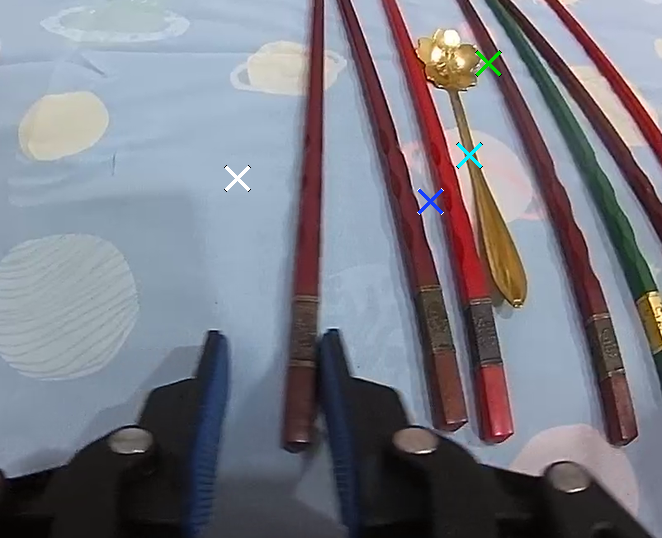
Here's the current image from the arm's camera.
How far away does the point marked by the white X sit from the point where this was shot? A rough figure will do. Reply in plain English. Looks like 156 mm.
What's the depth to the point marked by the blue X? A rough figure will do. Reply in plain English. Estimated at 161 mm.
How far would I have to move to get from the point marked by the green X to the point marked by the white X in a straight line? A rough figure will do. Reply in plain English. Approximately 123 mm.
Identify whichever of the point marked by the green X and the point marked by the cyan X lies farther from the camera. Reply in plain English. I'd go with the point marked by the green X.
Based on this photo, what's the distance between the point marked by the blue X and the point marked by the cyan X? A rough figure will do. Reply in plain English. Approximately 27 mm.
